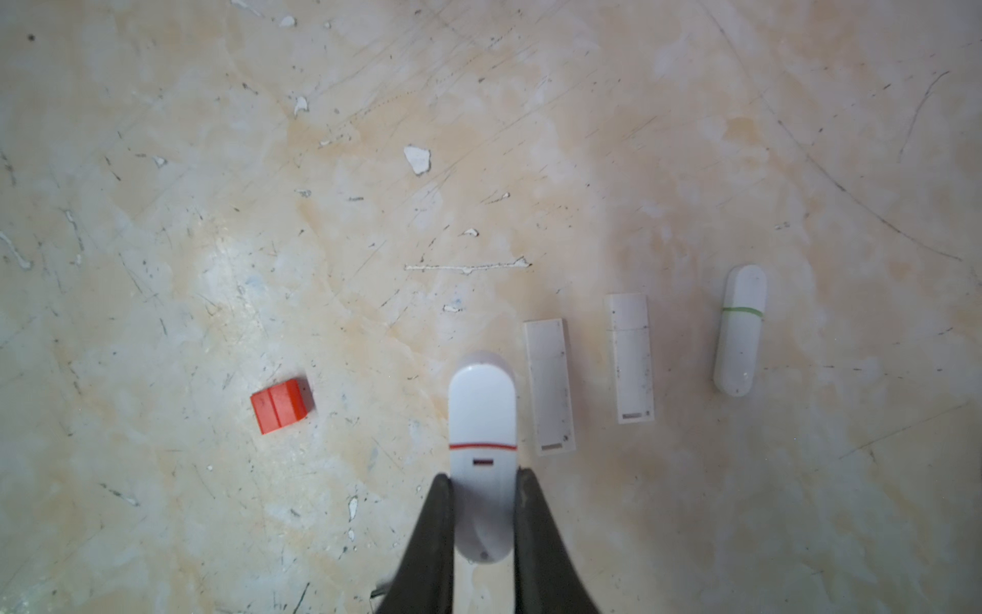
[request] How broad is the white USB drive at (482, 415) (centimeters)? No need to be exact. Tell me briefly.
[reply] The breadth of the white USB drive at (482, 415) is about 2 cm.
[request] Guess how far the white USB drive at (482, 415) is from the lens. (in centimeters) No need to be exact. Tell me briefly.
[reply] The distance between the lens and the white USB drive at (482, 415) is 9 cm.
